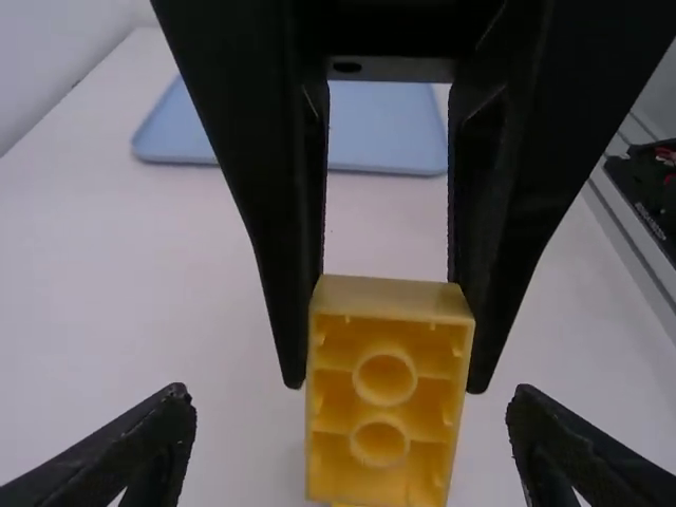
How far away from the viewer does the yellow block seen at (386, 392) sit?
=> 8.4 centimeters
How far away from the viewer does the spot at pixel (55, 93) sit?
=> 57.6 centimeters
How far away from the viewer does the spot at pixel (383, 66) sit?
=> 10.4 centimeters
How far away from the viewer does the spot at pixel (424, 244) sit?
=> 40.6 centimeters
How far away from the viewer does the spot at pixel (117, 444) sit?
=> 6.5 centimeters
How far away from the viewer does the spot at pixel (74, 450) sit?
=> 6.3 centimeters
